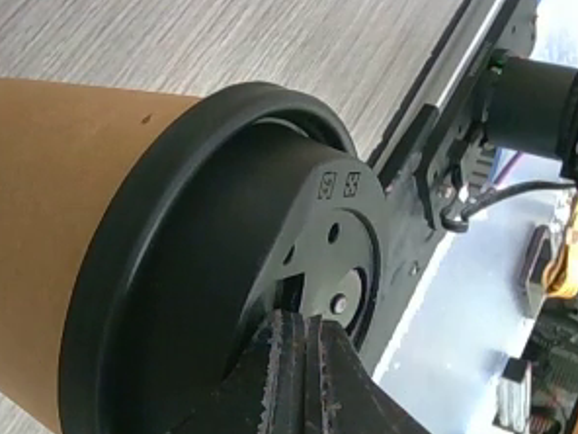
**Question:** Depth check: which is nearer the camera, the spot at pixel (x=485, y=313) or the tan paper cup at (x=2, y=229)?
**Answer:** the tan paper cup at (x=2, y=229)

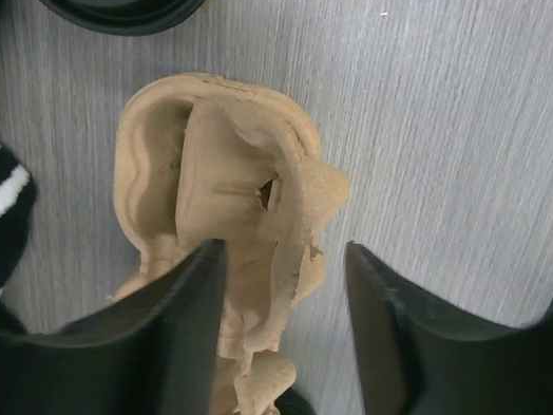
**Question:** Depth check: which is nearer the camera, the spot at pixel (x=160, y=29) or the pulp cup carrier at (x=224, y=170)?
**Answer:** the spot at pixel (x=160, y=29)

